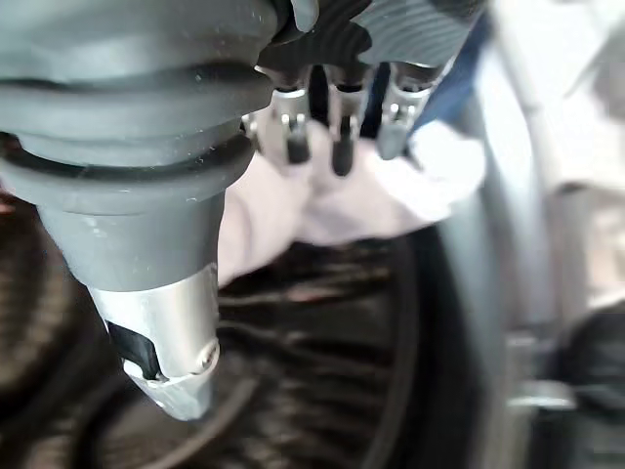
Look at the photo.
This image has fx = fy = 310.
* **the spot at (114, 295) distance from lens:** 0.066 metres
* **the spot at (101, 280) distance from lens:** 0.064 metres
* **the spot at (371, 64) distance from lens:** 0.095 metres
